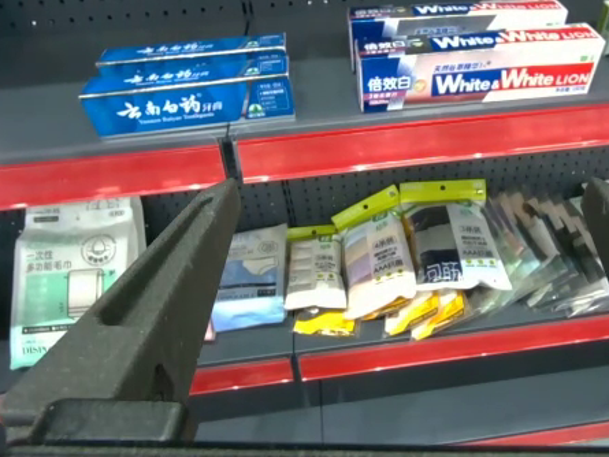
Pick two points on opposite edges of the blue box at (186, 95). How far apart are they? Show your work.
Real size ≈ 17.8 cm
Endpoints: (83, 105), (290, 86)
Size in the image = √((290 − 83)² + (105 − 86)²) = 208 px
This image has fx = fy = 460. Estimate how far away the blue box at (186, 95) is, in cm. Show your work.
Depth = focal length × real size ÷ size in the image = 460 × 17.8 ÷ 208 = 39.4 cm
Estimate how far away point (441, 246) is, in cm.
70.2
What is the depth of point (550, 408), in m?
0.949
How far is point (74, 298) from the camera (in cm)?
70.5
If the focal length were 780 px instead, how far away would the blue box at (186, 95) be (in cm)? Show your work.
Depth = focal length × real size ÷ size in the image = 780 × 17.8 ÷ 208 = 66.8 cm
